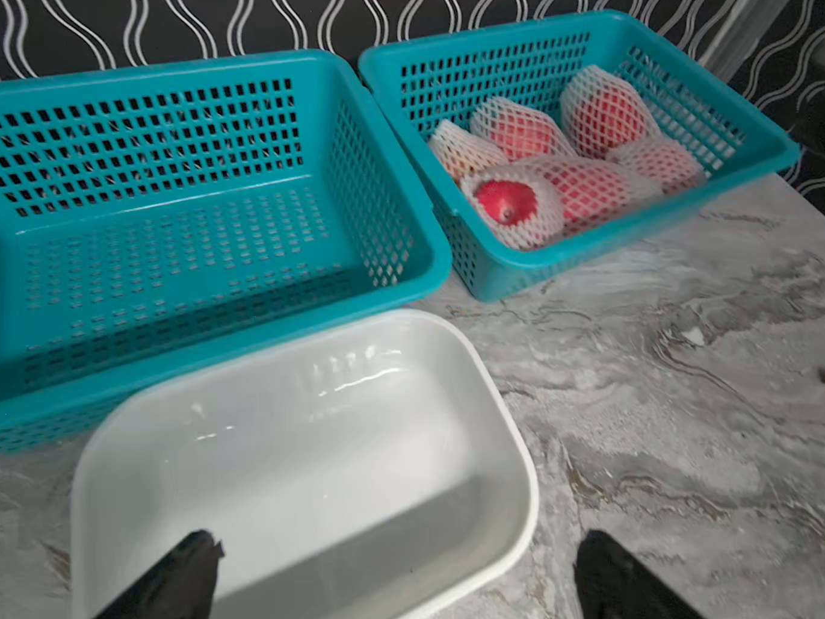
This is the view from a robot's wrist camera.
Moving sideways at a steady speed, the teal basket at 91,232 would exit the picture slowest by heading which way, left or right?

Right

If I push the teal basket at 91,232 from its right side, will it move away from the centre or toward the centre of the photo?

Away from the centre

